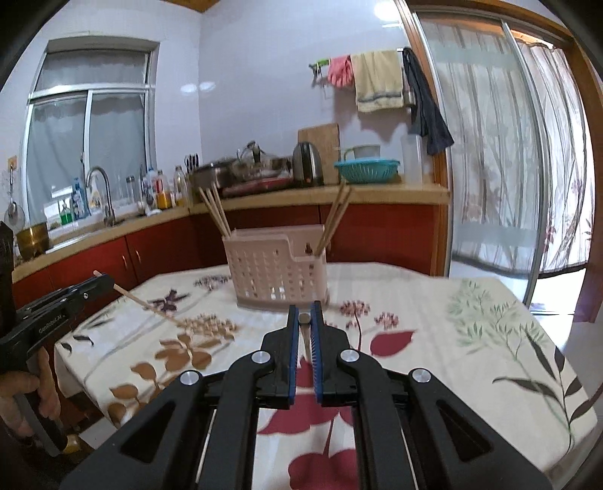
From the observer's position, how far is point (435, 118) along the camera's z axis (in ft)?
2.621

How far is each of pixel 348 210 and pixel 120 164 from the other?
1.690 meters

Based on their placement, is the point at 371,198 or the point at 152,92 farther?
the point at 152,92

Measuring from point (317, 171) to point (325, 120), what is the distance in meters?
0.394

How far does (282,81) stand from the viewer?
1167mm

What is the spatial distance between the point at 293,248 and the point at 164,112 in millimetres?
1727

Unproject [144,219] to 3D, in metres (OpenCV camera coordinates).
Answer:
(-0.709, -0.156, 0.842)

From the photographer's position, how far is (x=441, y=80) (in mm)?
903

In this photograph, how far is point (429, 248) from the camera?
23.90 inches

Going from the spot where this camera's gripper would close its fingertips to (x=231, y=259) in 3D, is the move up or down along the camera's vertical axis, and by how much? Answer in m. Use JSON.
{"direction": "up", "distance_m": 0.027}

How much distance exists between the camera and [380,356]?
0.279m

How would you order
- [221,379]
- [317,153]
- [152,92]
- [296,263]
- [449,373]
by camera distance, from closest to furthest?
[221,379] → [449,373] → [296,263] → [317,153] → [152,92]

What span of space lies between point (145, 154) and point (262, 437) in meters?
1.939

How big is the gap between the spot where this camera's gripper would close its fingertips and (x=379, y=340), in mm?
231

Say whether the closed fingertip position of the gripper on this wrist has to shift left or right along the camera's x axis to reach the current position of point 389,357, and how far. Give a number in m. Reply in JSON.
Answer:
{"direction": "right", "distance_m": 0.113}

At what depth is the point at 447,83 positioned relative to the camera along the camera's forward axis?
2.927 feet

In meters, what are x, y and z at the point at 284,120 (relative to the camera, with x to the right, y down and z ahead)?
(-0.120, -0.826, 1.256)

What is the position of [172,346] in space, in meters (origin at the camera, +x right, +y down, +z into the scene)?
(-0.226, 0.158, 0.327)

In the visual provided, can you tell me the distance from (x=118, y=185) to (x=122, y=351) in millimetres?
1551

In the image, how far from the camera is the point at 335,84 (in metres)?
0.925

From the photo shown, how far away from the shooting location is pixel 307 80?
1096mm

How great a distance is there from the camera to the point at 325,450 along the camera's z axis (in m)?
0.160

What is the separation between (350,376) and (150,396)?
1.003ft

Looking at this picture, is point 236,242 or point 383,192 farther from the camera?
point 383,192

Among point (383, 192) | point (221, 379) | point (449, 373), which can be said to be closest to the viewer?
point (221, 379)

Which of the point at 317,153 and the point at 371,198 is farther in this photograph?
the point at 317,153

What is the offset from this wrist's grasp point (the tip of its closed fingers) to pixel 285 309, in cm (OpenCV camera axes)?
(-3.6, 6.5, 28.7)
